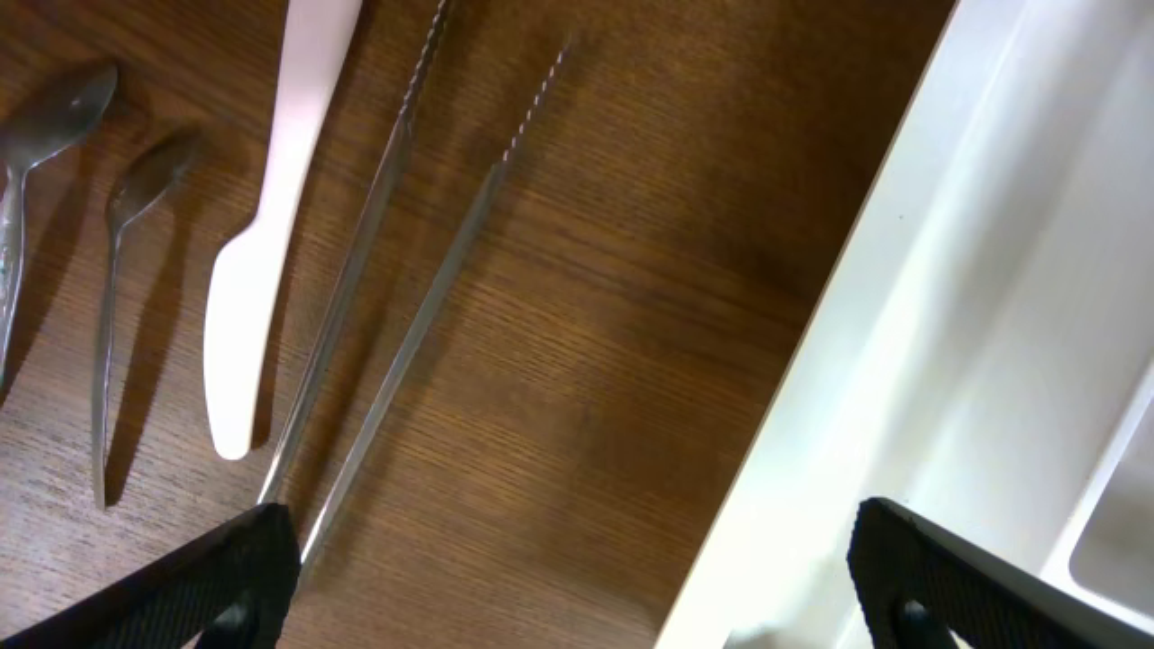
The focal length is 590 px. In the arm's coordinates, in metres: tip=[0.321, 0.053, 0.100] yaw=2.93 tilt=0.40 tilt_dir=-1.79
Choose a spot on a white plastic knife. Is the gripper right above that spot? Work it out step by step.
White plastic knife: pixel (318, 45)
Where the gripper would land: (574, 405)
Offset right in the image ≈ -0.084 m
Offset up in the image ≈ 0.120 m
Image right, in the arm's axes = (cos(yaw), sin(yaw)) = (cos(2.93), sin(2.93)) = (-0.978, 0.210)
Image up, in the arm's axes = (-sin(yaw), cos(yaw)) = (-0.210, -0.978)
Move = offset right × image right + offset up × image up = -0.084 × (-0.978, 0.210) + 0.120 × (-0.210, -0.978) = (0.057, -0.135) m
New position = tip + move = (0.321, 0.053) + (0.057, -0.135) = (0.378, -0.082) m
Distance to move = √(0.057² + (-0.135)²) = 0.147 m
Lined up (within 0.02 m)? 0.147 ≥ 0.02, so no
